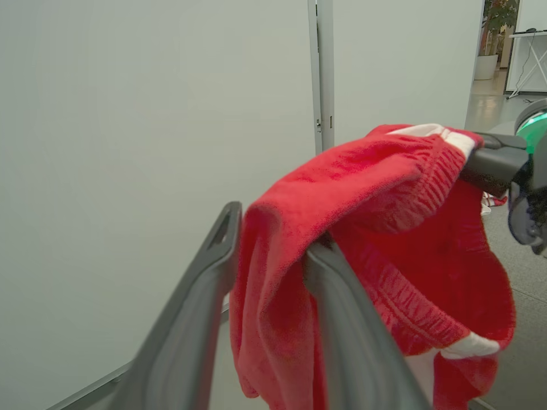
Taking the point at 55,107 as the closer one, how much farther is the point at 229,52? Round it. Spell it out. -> Fourteen centimetres
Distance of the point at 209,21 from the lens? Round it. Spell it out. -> Forty-nine centimetres
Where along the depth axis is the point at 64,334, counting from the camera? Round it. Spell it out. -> Fifty-one centimetres
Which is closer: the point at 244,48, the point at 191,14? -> The point at 191,14
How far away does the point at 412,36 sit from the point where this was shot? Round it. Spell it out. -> Eighty-nine centimetres
